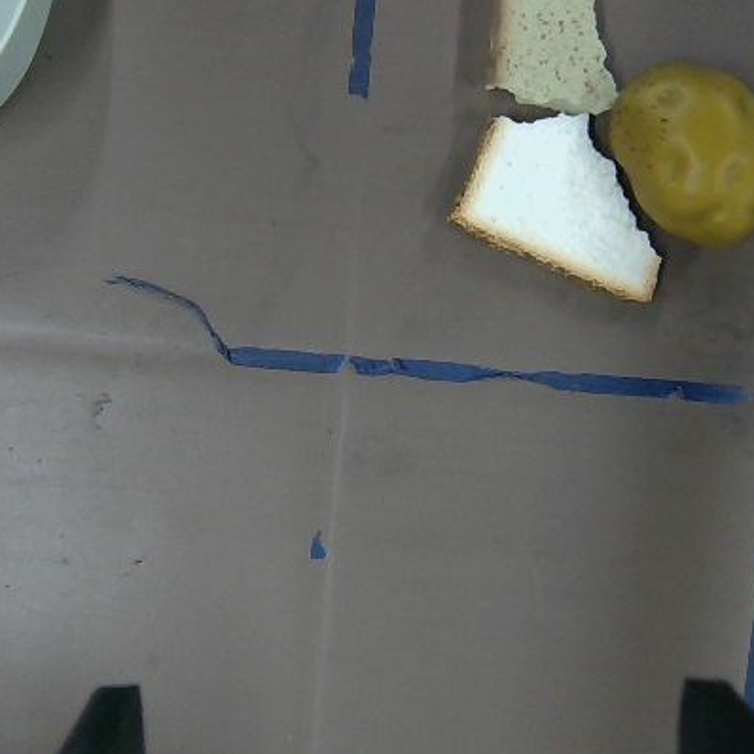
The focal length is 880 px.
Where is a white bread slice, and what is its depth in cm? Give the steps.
Pixel: (542, 197)
Opposite edges: (547, 264), (594, 149)
Size in the image = √((594 - 547)² + (264 - 149)²) = 124 px
Physical size ≈ 6.1 cm
Depth = focal length × physical size / size in the image = 880 × 6.1 / 124 = 43.3 cm
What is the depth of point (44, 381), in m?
0.445
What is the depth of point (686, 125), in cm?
39.9
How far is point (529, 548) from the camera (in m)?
0.461
